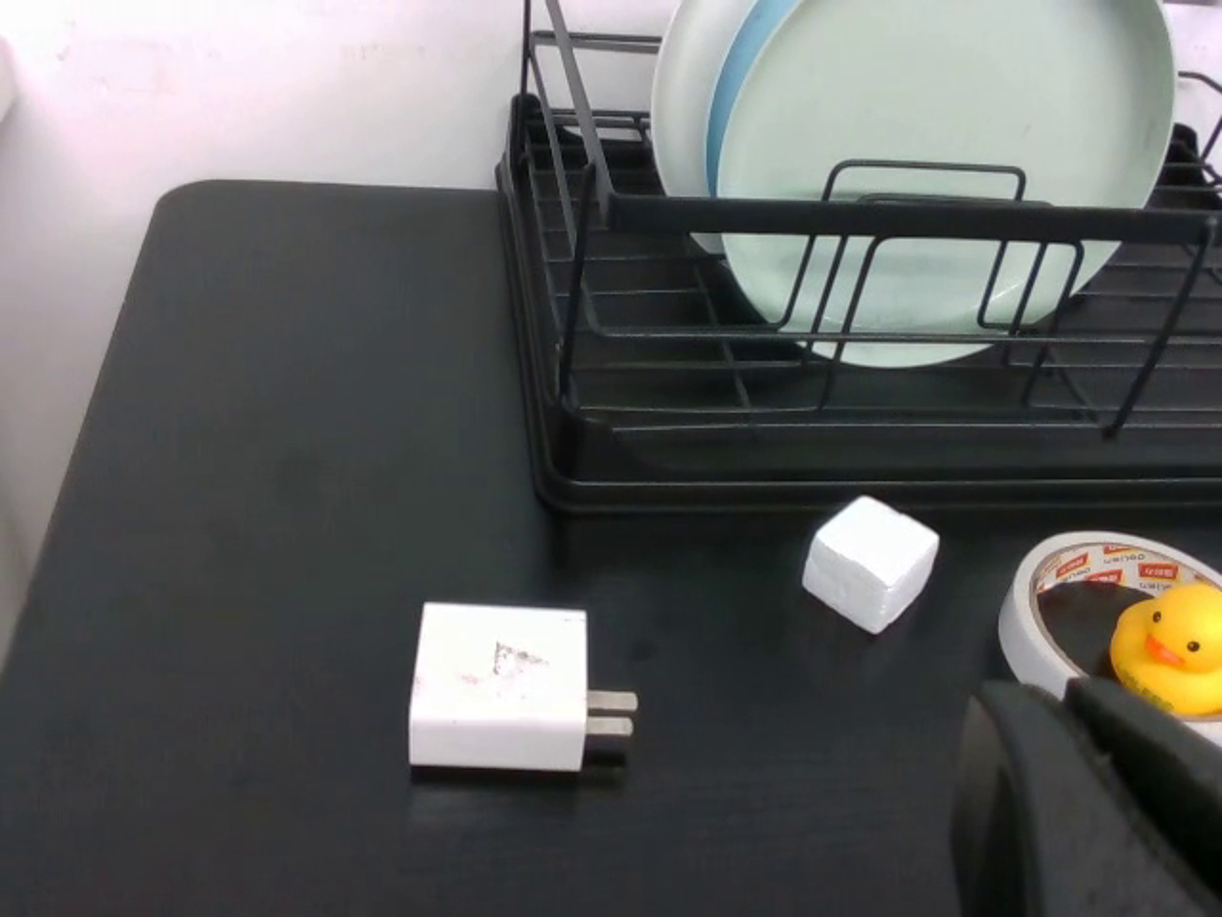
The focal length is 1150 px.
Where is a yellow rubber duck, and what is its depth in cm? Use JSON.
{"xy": [1169, 652], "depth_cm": 38.5}
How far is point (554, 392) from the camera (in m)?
0.453
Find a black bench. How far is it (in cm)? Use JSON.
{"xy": [289, 480], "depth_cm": 44.6}
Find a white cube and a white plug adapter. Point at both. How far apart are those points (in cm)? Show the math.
White cube: at (873, 562), depth ≈ 40.5 cm
White plug adapter: at (506, 684), depth ≈ 34.3 cm
Difference across the image ≈ 12.7 cm
Depth difference = 40.5 - 34.3 = 6.2 cm
Straight-line distance = √(difference across the image² + depth difference²) = √(12.7² + 6.2²) = 14.1 cm
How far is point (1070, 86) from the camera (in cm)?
48.2
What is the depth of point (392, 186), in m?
0.642
